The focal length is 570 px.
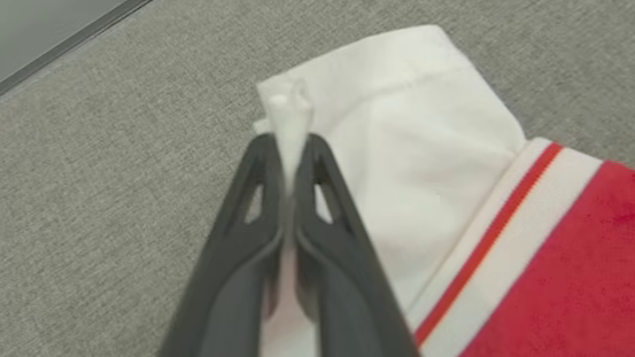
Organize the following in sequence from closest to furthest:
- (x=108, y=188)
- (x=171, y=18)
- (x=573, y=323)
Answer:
(x=573, y=323) → (x=108, y=188) → (x=171, y=18)

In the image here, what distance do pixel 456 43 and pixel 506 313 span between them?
0.096 metres

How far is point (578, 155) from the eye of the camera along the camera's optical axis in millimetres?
168

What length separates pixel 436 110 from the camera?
171 millimetres

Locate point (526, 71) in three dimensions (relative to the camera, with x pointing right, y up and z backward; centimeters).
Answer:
(7.2, 3.7, -19.7)

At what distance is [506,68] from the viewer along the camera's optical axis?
0.650 feet

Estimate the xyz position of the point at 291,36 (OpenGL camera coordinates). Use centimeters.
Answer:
(-1.0, 5.5, -21.4)

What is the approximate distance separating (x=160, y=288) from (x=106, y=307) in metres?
0.018

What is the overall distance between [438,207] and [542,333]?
4.3 cm

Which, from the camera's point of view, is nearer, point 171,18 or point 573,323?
point 573,323

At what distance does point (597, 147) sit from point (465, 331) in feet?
0.246

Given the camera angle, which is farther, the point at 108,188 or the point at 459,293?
the point at 108,188

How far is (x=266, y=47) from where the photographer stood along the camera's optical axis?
212 millimetres

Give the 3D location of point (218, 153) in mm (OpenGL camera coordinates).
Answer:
(-34, 9, -192)

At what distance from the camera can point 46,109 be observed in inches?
8.34

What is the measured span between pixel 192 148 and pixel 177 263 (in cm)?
4.1

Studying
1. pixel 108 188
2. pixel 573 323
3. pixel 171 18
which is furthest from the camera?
pixel 171 18

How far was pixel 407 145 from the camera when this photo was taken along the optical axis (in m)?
0.167

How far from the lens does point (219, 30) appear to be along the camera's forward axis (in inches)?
8.71

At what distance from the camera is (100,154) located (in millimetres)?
196

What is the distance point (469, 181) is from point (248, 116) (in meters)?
0.077

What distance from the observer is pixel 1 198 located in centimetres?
19.3
